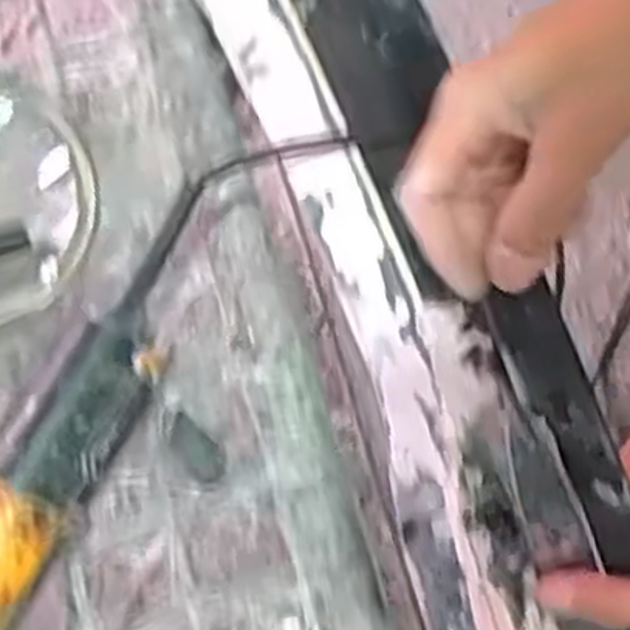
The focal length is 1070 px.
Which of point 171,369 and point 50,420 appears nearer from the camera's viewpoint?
point 50,420

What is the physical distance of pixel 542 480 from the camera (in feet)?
1.51

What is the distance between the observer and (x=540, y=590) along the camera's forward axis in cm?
45.2

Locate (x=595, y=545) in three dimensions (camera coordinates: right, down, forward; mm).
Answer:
(119, 98, 449)

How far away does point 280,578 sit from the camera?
1.673 ft

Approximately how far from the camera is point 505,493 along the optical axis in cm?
46.4

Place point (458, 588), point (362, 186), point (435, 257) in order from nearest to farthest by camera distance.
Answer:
point (435, 257)
point (458, 588)
point (362, 186)

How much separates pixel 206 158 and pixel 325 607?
24.8 cm

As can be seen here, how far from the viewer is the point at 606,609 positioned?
434mm

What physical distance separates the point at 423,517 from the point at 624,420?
923 millimetres

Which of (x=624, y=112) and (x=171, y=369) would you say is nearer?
(x=624, y=112)

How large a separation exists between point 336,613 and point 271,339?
143 mm

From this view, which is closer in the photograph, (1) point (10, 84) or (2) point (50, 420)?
(2) point (50, 420)

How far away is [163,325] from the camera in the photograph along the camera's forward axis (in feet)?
1.84

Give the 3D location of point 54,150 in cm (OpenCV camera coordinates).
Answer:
(-14.0, -8.8, 58.9)

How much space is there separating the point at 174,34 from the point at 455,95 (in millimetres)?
282

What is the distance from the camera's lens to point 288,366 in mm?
543

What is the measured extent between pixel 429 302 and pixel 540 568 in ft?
0.42

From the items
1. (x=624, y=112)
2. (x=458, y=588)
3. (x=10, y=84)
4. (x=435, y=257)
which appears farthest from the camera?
(x=10, y=84)

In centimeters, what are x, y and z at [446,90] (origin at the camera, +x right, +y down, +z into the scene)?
(4.7, -8.0, 38.5)

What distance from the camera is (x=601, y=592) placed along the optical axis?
43.6 centimetres

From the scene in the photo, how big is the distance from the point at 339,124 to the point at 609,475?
20.8 cm

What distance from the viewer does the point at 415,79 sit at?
0.54 m
